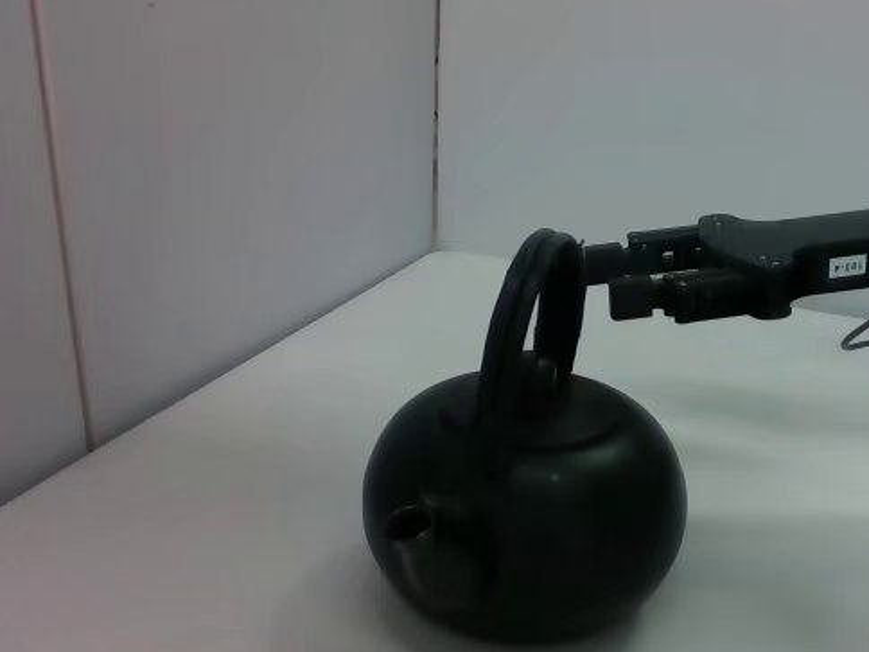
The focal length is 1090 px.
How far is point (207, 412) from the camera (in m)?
0.596
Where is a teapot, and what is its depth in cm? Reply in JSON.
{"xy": [525, 487], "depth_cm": 39.3}
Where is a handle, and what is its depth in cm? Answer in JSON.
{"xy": [544, 273], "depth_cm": 39.9}
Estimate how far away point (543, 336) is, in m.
0.436
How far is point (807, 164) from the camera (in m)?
0.779
